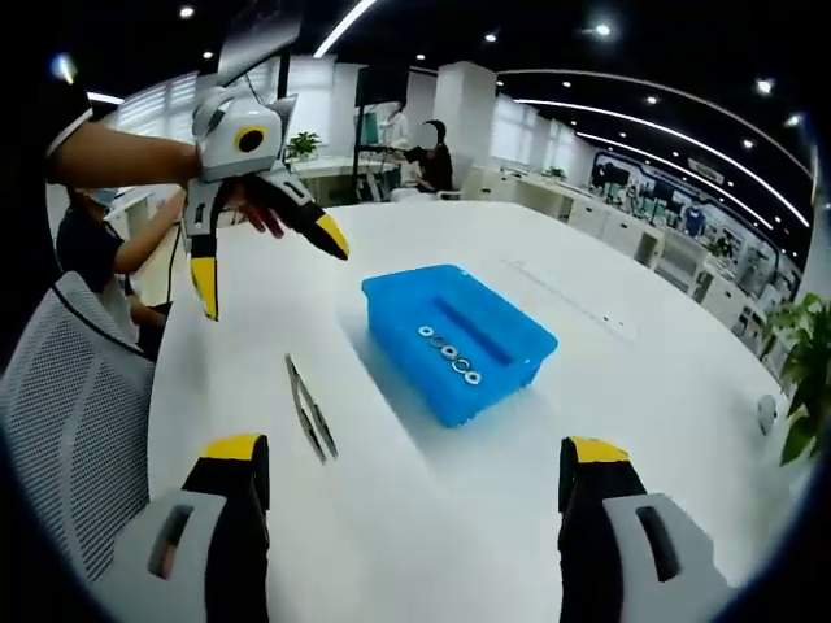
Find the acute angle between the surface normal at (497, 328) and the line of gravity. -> about 85 degrees
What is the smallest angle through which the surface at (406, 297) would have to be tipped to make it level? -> about 83 degrees
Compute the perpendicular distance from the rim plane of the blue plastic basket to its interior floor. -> about 4.8 cm
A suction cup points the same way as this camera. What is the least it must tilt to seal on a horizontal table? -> about 55 degrees
